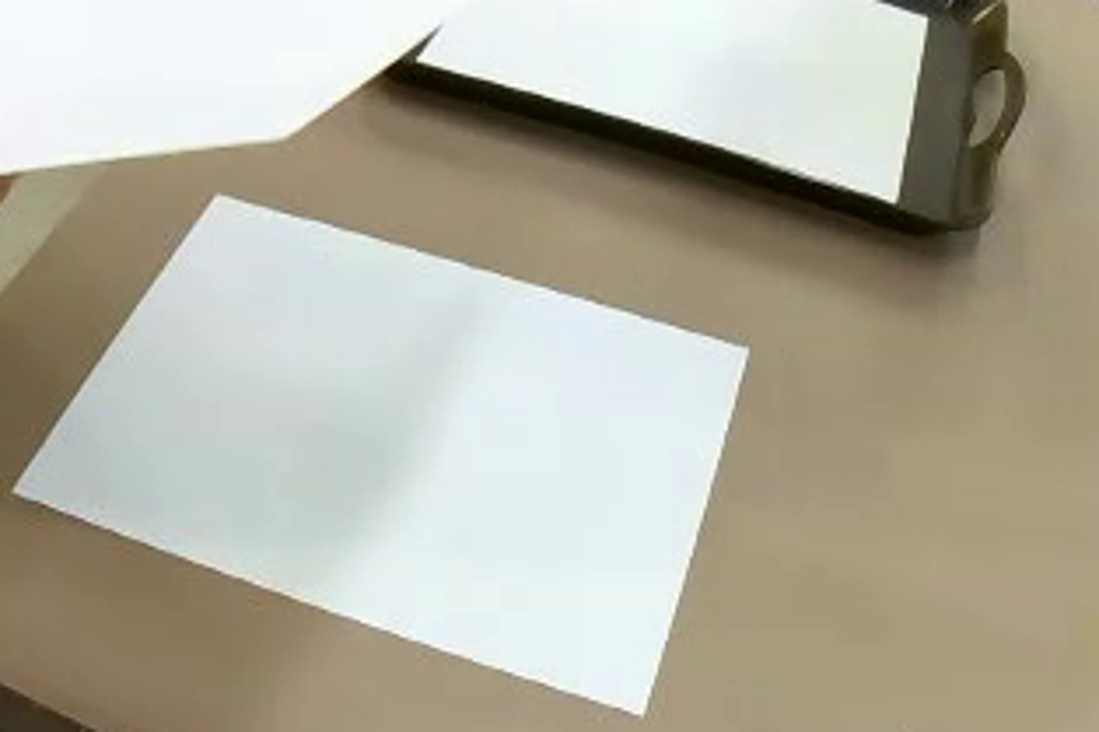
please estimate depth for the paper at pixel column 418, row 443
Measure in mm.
That's 579 millimetres.
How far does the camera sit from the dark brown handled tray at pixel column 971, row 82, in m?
Around 0.776 metres.
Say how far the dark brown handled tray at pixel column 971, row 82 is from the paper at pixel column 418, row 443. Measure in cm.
About 46.3 centimetres apart.
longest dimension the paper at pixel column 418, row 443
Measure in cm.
It comes to about 29.2 centimetres.
